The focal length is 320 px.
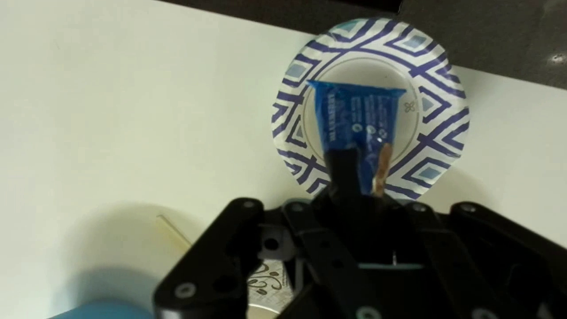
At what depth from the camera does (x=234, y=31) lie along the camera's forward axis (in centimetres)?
27.3

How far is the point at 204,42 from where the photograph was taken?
0.278m

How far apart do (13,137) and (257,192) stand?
0.803 feet

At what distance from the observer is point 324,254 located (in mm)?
94

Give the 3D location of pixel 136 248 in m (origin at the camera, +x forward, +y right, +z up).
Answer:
(0.346, -0.158, -0.094)

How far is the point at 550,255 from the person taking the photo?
99 millimetres

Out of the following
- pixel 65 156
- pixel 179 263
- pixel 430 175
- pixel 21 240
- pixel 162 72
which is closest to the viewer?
pixel 179 263

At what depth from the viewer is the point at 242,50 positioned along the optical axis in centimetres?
27.7

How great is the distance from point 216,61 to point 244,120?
0.184 ft

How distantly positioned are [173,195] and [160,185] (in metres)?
0.016

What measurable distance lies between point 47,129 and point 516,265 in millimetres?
374

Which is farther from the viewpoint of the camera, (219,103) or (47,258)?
(47,258)

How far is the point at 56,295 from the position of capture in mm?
373

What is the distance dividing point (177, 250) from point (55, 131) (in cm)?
16.6

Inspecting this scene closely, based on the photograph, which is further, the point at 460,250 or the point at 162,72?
the point at 162,72

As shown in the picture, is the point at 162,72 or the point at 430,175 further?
the point at 162,72

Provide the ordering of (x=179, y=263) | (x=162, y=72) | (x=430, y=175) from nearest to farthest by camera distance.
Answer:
(x=179, y=263) → (x=430, y=175) → (x=162, y=72)

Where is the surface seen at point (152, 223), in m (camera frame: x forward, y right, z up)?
(0.335, -0.137, -0.065)

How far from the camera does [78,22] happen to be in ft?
0.924

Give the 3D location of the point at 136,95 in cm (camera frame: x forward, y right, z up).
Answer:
(29.6, -13.5, 6.0)

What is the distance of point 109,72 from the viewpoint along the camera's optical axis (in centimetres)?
29.2

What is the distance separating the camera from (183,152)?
0.309 m

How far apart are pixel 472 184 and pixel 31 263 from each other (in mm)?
468
